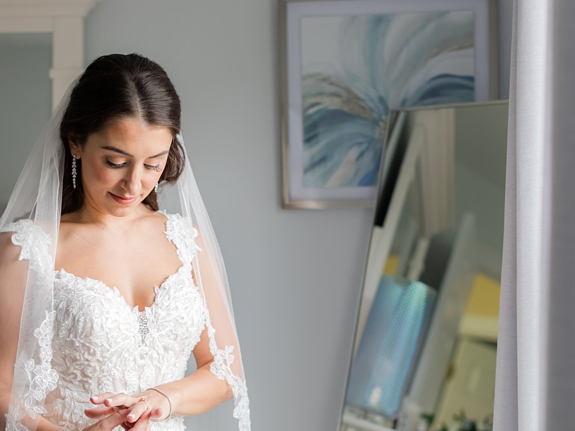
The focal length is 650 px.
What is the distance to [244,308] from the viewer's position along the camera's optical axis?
232 centimetres

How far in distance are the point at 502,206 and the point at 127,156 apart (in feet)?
4.00

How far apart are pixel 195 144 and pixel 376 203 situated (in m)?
0.68

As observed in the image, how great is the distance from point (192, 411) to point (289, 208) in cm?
100

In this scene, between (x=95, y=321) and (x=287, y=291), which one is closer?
(x=95, y=321)

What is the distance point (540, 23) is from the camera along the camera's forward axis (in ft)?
2.18

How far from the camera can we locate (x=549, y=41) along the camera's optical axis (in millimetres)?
374

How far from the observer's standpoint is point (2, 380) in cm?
138

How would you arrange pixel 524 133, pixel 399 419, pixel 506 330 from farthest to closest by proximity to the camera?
pixel 399 419, pixel 506 330, pixel 524 133

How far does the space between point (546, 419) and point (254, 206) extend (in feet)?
6.60

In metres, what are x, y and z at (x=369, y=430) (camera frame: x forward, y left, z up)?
(2.15, -0.27, -0.71)

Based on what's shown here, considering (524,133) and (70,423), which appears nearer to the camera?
(524,133)

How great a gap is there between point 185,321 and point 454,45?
141 cm

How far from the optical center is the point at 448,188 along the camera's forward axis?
7.11 feet

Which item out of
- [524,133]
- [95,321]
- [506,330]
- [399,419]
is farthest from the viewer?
[399,419]

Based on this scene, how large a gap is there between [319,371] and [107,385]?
1.05 meters

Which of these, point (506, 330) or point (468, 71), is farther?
point (468, 71)

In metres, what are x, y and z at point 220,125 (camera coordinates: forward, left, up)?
(2.34, 0.24, 0.32)

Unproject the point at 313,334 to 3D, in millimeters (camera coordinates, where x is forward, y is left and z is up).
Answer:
(2320, -92, -428)

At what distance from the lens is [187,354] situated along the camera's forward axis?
5.18ft

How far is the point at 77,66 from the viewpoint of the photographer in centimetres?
228

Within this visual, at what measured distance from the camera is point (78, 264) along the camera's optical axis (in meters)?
1.49

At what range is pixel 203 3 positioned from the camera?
2331mm
